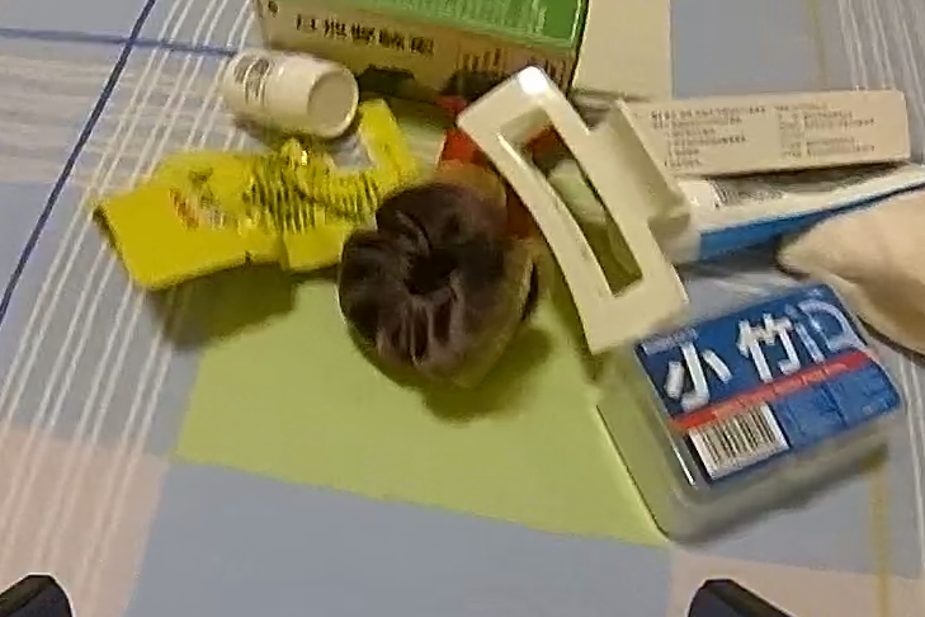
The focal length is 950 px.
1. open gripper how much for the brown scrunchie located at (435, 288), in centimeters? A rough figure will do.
6 centimeters
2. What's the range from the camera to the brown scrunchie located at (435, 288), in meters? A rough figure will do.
0.28 meters
